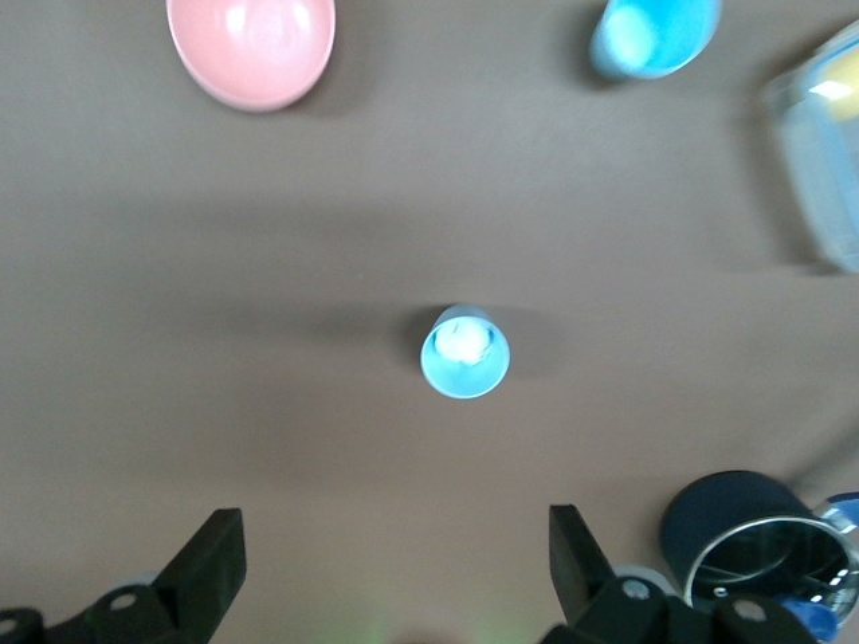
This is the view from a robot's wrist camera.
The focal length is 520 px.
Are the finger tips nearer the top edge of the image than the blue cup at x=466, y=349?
no
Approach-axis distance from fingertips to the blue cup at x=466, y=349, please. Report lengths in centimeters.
34.9cm
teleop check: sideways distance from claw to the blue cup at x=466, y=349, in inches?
right by 1.9in
